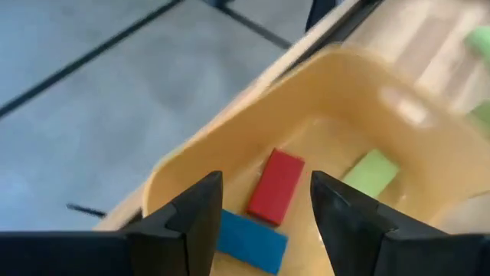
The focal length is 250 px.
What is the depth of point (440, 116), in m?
0.180
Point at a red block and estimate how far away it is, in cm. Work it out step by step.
Location: (274, 188)
Edge pixels: (262, 219), (288, 155)
Size in the image = √((288 - 262)² + (219 - 155)²) = 69 px
Actual size ≈ 5.8 cm
Distance = focal length × actual size / size in the image = 250 × 5.8 / 69 = 21.0 cm
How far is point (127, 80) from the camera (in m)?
1.381
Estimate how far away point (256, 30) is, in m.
1.557
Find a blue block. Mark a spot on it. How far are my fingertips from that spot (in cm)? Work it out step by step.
Where the fingertips would meet: pixel (269, 183), depth ≈ 11.0 cm
Blue block: pixel (249, 241), depth ≈ 18.7 cm
Ahead = object depth - fingertip depth = 18.7 - 11.0 = 7.7 cm
Right of the fingertips ≈ -0.8 cm
Down from the fingertips ≈ 5.7 cm
Distance = √(ahead² + right² + down²) = √(7.7² + (-0.8)² + 5.7²) = 9.6 cm
